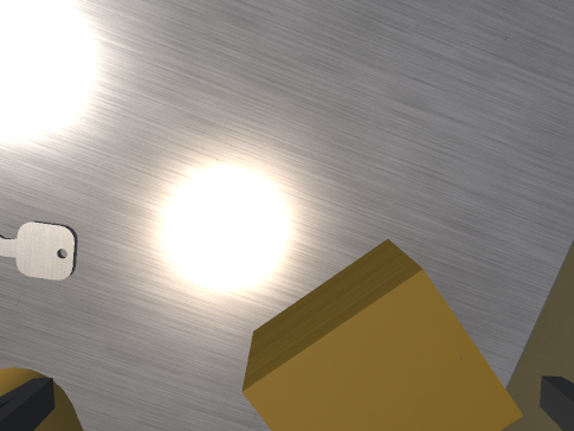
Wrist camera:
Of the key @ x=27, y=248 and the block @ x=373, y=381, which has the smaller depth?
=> the block
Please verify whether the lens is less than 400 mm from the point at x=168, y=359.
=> yes
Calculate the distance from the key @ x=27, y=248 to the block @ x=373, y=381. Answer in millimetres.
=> ~141 mm
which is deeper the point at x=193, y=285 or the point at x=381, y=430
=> the point at x=193, y=285
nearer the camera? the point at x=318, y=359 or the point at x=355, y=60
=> the point at x=318, y=359
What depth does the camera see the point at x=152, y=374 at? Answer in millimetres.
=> ~195 mm
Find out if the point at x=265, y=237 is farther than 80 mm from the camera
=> yes
